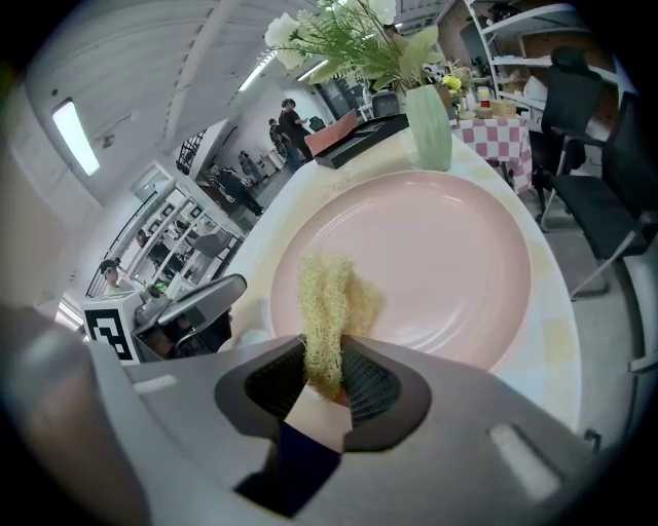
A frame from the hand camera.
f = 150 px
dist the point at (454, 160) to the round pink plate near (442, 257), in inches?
8.0 in

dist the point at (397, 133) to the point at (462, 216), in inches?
16.9 in

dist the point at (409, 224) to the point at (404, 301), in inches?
3.6 in

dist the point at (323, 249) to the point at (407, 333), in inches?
5.7 in

